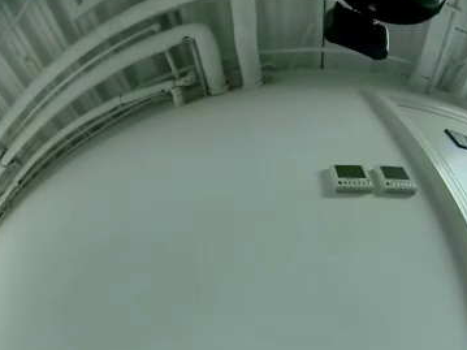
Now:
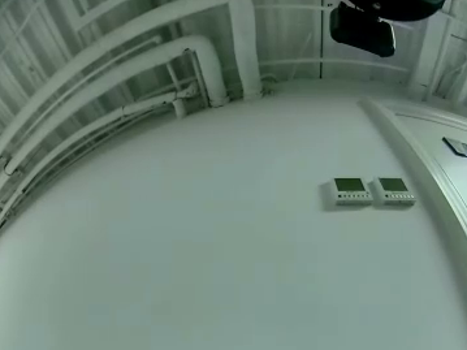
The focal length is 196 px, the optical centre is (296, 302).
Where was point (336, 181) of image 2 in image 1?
[336, 168]
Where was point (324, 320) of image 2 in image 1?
[323, 308]
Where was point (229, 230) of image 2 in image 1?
[226, 216]
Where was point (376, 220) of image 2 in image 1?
[377, 208]
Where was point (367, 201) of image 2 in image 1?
[368, 188]
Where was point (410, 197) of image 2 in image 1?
[411, 185]
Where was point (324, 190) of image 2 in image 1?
[324, 177]
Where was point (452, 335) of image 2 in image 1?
[453, 325]
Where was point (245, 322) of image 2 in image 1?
[241, 308]
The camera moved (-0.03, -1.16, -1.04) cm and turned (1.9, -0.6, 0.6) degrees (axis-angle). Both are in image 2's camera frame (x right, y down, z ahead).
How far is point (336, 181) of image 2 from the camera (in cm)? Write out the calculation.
Same point in image 1: (336, 168)
Lens distortion: too large to triangulate
Depth ≈ 41.9 cm
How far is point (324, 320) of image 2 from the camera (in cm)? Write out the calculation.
Same point in image 1: (323, 308)
Lens distortion: small
Without the rotation = (323, 308) rotated by (-1.9, 0.6, -0.6) degrees = (325, 314)
Shift in y = 314 − 320 = -6 px, too small to triangulate
Depth ≈ 32.6 cm
